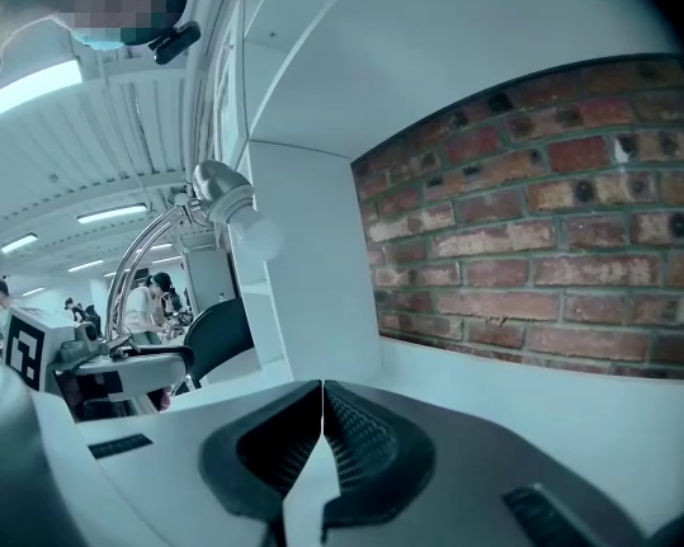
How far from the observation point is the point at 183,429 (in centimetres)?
3.6

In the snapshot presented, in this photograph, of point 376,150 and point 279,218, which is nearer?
point 279,218

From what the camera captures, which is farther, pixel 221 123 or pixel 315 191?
pixel 221 123

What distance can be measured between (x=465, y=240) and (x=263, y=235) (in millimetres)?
345

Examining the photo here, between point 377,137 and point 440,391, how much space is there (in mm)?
519

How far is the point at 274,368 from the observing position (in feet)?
1.609

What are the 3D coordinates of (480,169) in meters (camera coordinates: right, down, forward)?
(0.245, -0.186, 0.284)

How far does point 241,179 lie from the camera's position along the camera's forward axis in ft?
0.558

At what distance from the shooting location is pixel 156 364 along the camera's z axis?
10.5 centimetres

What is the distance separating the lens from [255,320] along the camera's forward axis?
499 millimetres

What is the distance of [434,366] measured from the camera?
34.2 centimetres

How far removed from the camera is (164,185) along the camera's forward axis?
80.69 inches

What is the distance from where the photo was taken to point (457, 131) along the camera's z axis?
29.2 cm

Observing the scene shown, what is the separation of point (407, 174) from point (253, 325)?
546 millimetres

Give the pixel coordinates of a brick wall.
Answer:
(553, 221)

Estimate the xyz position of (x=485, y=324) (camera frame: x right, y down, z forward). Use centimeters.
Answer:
(27.9, 9.2, 32.0)

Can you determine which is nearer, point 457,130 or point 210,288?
point 457,130

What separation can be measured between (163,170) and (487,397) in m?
3.778
